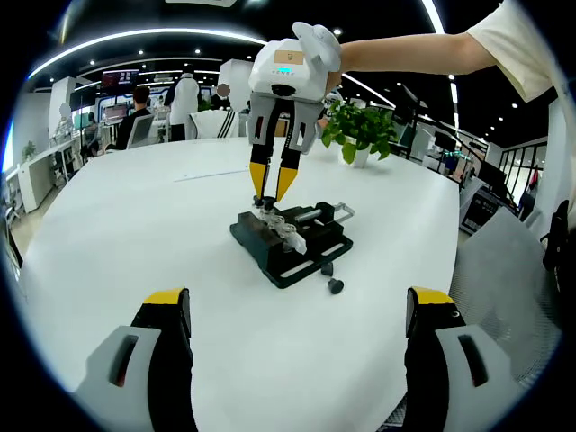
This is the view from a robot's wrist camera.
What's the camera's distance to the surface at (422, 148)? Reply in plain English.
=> Depth: 440.1cm.
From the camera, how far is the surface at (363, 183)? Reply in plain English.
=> Somewhere near 62.1cm.
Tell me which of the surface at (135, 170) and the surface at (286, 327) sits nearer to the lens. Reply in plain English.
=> The surface at (286, 327) is closer to the camera.
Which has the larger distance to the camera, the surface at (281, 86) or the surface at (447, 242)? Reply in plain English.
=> Looks like the surface at (447, 242).
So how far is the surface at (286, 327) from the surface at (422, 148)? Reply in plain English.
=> About 592.6cm, straight-line.
